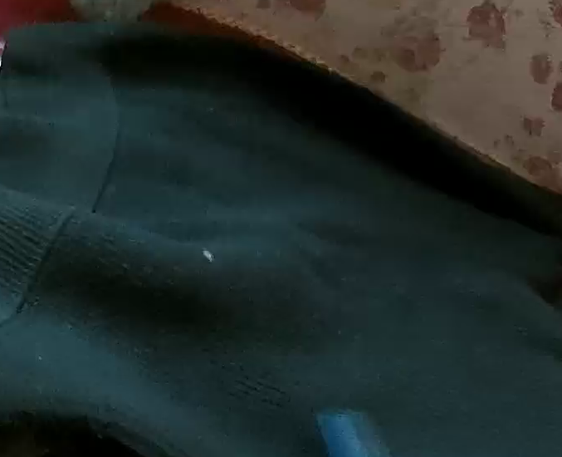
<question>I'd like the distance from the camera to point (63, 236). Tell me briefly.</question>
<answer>Around 12.0 centimeters.</answer>
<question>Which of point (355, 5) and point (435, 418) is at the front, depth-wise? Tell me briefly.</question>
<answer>It's point (435, 418).</answer>
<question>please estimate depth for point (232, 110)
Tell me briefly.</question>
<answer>Its depth is about 22.4 centimeters.</answer>
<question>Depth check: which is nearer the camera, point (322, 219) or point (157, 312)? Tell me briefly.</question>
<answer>point (157, 312)</answer>
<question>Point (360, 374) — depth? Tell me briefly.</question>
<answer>Its depth is about 13.6 centimeters.</answer>
